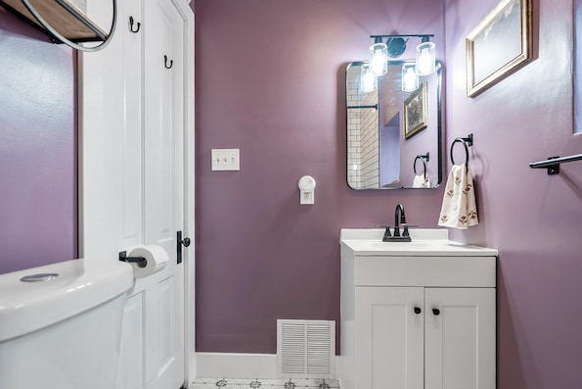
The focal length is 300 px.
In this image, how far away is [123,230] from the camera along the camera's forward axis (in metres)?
1.10

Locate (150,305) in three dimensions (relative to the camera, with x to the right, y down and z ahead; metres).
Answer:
(-0.62, 0.49, 1.30)

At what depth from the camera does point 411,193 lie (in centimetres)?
175

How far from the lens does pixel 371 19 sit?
68.9 inches

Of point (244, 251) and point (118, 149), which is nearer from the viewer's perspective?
point (118, 149)

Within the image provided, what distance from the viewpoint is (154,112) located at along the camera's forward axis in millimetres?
1356

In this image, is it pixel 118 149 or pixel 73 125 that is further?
pixel 118 149

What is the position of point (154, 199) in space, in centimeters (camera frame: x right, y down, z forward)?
(-62, 2, 134)

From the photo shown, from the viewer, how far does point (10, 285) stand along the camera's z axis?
508mm

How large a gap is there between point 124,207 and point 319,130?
1.10 metres

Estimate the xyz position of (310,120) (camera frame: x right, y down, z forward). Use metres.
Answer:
(0.12, -0.44, 1.75)

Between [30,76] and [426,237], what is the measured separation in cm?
183

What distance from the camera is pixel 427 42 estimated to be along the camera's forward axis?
64.4 inches

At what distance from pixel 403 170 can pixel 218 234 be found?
1.15m

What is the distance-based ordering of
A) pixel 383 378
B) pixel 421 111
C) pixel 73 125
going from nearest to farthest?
pixel 73 125
pixel 383 378
pixel 421 111

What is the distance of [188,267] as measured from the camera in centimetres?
166

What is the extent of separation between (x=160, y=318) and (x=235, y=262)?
19.3 inches

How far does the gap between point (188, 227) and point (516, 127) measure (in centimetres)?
161

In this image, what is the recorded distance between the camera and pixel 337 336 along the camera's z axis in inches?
67.2

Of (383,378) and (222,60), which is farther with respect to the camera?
(222,60)

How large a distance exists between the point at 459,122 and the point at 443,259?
0.78 m

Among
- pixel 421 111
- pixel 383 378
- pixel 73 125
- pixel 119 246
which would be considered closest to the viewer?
pixel 73 125

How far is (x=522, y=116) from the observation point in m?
1.13
